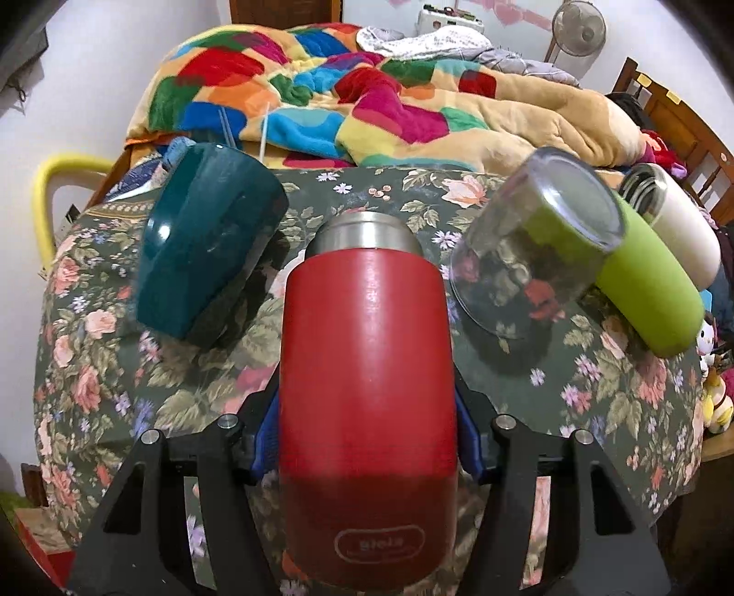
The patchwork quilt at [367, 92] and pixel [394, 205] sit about 32.5 centimeters from each other.
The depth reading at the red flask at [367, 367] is 7.6 centimeters.
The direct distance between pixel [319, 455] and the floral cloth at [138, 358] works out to 14.3 centimeters.
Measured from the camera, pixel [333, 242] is 9.7 centimeters away.
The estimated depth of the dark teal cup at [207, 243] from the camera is 10.2 centimeters.
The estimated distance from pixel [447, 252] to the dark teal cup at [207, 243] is 13.1 centimeters.
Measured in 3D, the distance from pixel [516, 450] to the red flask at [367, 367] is 4.9 centimeters.
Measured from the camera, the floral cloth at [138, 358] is 13.0 centimeters away.
